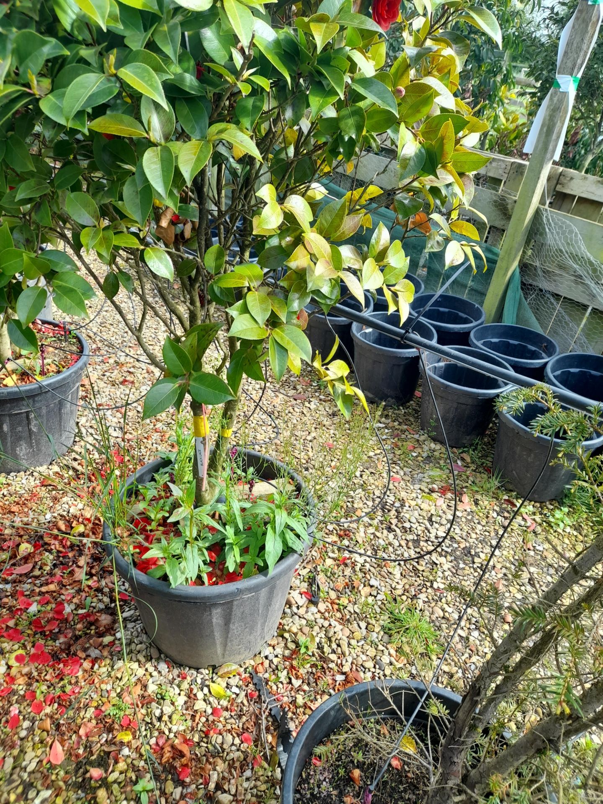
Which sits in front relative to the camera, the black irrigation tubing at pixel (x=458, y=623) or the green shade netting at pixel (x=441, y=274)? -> The black irrigation tubing
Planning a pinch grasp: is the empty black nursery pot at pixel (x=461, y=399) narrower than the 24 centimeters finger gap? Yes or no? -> No
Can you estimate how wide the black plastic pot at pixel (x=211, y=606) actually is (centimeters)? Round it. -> Roughly 52 centimeters
